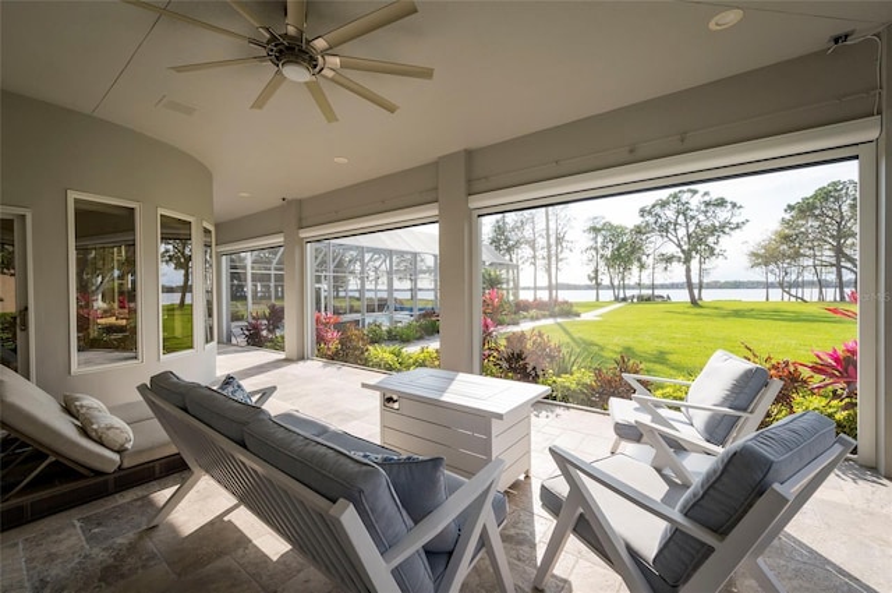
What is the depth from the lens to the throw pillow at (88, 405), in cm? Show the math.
Opposite edges: (63, 406), (106, 406)
Real span across the line of sight ≈ 29.4 cm
Span in the image = 106 - 63 = 43 px
Focal length ≈ 370 px
Depth = focal length · real span / span in the image = 370 · 29.4 / 43 = 253.0 cm
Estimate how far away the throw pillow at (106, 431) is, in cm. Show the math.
Opposite edges: (81, 413), (133, 444)
Real span across the line of sight ≈ 36.7 cm
Span in the image = √((133 - 81)² + (444 - 413)²) = 61 px
Depth = focal length · real span / span in the image = 370 · 36.7 / 61 = 222.6 cm
